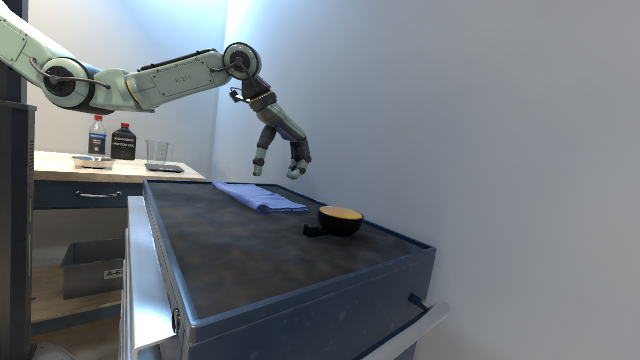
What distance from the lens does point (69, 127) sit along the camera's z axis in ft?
4.466

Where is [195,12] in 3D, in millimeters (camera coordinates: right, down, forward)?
(-877, -1179, 1640)

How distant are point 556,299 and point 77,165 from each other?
5.507 feet

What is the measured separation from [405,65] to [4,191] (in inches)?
46.96

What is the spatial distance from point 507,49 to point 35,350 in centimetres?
169.8

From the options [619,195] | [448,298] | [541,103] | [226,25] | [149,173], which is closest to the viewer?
[619,195]

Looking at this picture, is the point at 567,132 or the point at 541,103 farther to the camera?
the point at 541,103

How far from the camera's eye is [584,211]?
0.361m

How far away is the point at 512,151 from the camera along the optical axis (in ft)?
1.416

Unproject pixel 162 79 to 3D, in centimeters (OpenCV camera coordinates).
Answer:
(-31.9, -20.4, 47.2)

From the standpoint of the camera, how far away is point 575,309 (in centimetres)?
36.3

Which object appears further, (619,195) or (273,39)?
(273,39)

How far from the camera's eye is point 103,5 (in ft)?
4.454

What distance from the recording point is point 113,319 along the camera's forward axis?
4.422 ft

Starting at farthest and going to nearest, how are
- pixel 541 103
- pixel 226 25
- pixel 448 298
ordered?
1. pixel 226 25
2. pixel 448 298
3. pixel 541 103

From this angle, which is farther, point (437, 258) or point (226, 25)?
point (226, 25)

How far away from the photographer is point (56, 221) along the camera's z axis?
139.8cm

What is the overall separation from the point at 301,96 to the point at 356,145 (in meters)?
0.388

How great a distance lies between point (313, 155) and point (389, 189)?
0.353m

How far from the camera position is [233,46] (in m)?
0.458

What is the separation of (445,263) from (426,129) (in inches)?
12.12

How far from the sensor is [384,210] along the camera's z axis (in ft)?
2.082

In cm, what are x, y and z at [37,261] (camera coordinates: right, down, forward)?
(-167.2, 48.2, 137.9)
